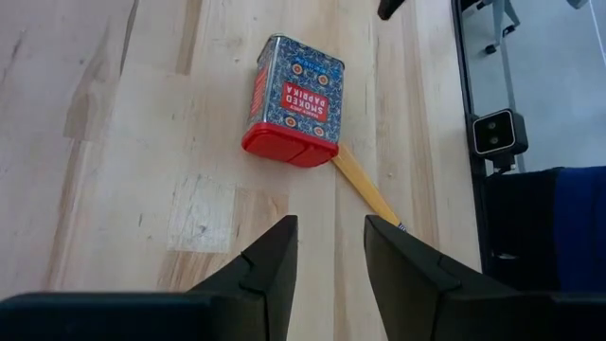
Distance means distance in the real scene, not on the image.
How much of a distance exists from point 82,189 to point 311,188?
15.9cm

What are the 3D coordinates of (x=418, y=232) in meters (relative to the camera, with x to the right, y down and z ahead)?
(0.110, 0.058, 0.300)

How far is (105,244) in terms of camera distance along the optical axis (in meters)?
0.184

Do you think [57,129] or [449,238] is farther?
[449,238]

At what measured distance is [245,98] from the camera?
0.249 metres

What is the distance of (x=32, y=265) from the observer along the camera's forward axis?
6.59 inches

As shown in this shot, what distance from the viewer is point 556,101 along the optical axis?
92.51 inches

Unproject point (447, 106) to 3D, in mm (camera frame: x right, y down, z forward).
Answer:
(170, -80, 367)

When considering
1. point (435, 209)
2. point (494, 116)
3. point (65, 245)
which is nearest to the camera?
point (65, 245)

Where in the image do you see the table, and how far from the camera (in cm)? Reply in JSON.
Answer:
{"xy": [326, 256], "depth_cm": 24.9}

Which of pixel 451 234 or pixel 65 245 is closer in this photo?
pixel 65 245

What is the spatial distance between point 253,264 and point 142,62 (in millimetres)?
209

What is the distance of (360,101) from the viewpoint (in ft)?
0.999

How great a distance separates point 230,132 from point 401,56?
0.225m

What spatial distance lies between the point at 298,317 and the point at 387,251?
170mm

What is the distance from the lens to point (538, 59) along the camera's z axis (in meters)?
2.369

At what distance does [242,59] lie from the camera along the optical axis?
0.256 meters

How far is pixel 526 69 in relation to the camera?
7.408ft
